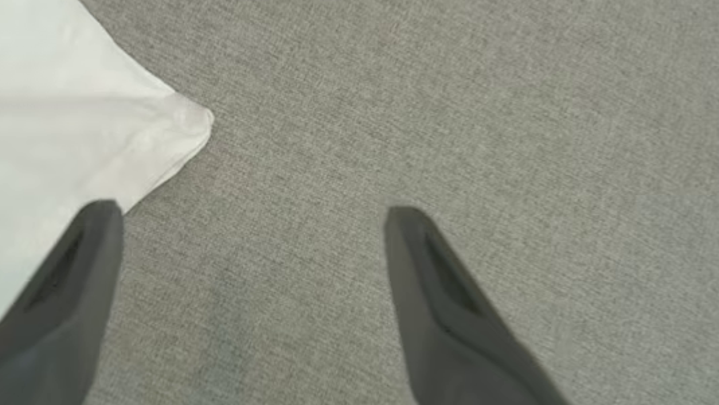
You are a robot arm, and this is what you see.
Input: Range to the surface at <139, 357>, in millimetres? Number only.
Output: 201
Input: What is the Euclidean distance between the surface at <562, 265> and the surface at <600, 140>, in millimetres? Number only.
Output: 52
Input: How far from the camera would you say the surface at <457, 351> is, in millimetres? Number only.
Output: 84
